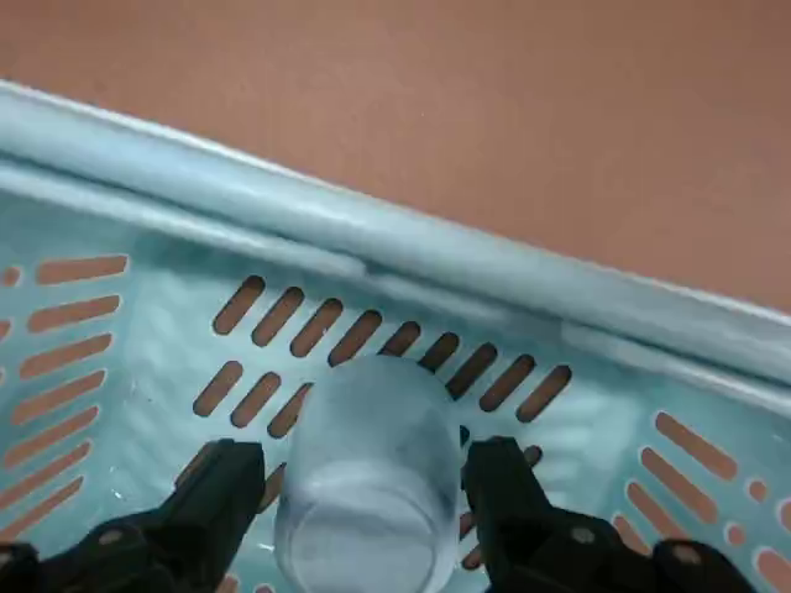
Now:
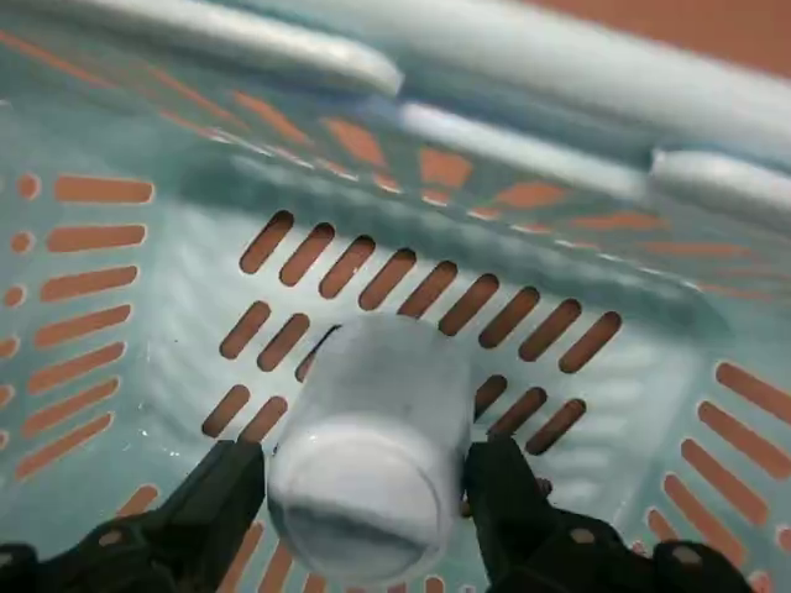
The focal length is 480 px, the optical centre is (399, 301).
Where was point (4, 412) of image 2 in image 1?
out of view
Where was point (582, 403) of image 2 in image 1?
[539, 449]
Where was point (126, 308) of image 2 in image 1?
[100, 373]
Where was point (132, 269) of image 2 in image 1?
[107, 337]
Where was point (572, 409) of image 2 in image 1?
[530, 455]
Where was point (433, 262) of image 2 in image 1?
[398, 322]
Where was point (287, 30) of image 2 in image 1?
[271, 235]
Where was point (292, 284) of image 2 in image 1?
[264, 345]
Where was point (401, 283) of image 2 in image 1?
[368, 342]
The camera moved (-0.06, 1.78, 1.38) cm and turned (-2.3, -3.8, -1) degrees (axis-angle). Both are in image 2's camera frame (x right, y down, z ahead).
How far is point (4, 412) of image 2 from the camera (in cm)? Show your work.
In image 1: out of view, so can't triangulate
Depth by eye ≈ 15.4 cm
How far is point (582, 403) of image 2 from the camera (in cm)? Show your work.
In image 1: (539, 449)
Lens distortion: small
With the camera's turn undone = (539, 449) rotated by (2.3, 3.8, 1) degrees = (570, 434)
Parallax in y = 434 - 403 = 31 px
Pixels from centre = 434 - 301 = 133 px
Depth = (focal length * move down - pixels from centre * move ahead) / parallax = (480 * 1.78 - 133 * 1.38) / 31 = (854.4 - 183.54) / 31 = 670.86 / 31 = 21.6 cm
